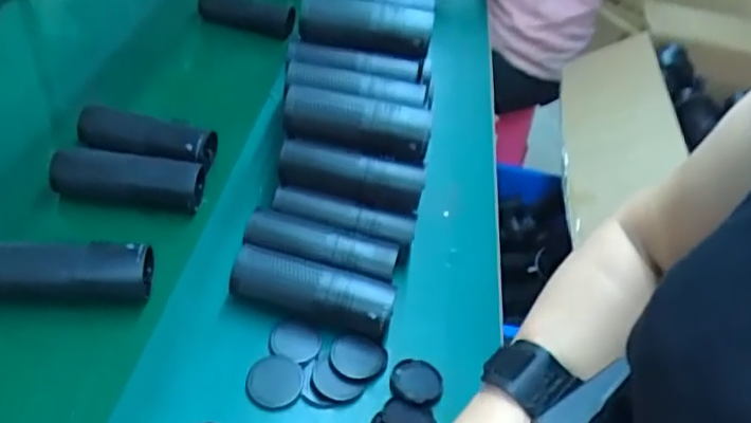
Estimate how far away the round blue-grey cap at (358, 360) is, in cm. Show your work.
Opposite edges: (329, 357), (387, 357)
Actual size ≈ 5.5 cm
Apparent size = 387 - 329 = 58 px
Focal length ≈ 610 px
Distance from the camera = focal length · actual size / apparent size = 610 · 5.5 / 58 = 57.8 cm
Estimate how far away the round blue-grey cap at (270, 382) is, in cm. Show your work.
Opposite edges: (245, 382), (302, 382)
Actual size ≈ 5.2 cm
Apparent size = 302 - 245 = 57 px
Distance from the camera = focal length · actual size / apparent size = 610 · 5.2 / 57 = 55.6 cm
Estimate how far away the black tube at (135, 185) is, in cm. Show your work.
Opposite edges: (48, 169), (203, 190)
Actual size ≈ 18.1 cm
Apparent size = √((203 - 48)² + (190 - 169)²) = 156 px
Distance from the camera = focal length · actual size / apparent size = 610 · 18.1 / 156 = 70.8 cm
